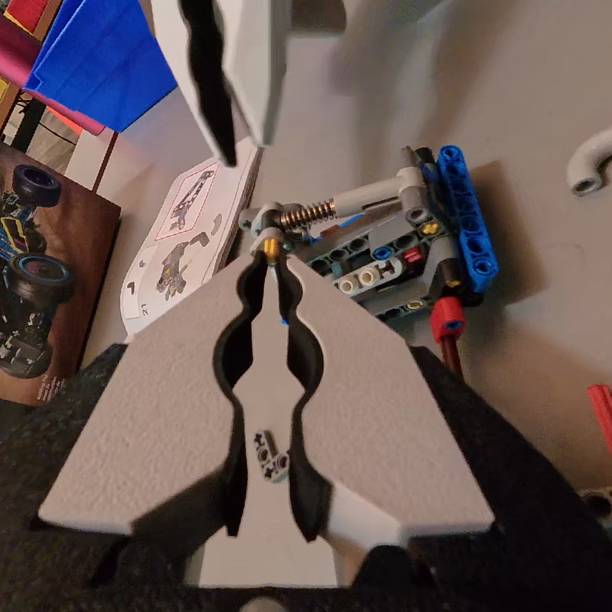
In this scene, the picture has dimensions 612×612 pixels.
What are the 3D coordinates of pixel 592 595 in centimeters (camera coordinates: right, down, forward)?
(3.4, 3.5, 6.0)

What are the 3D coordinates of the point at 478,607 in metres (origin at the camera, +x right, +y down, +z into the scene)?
(0.020, 0.036, 0.057)

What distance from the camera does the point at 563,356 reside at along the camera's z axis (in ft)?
0.444

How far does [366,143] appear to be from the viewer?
0.225 metres

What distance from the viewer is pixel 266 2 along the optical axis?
14.7 cm

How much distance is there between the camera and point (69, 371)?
344 mm

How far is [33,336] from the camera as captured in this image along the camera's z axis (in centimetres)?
33.0

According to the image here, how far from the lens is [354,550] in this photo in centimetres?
7.2

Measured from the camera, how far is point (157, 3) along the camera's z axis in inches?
7.11

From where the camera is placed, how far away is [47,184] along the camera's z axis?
1.194 ft

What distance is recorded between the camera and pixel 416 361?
0.313 feet
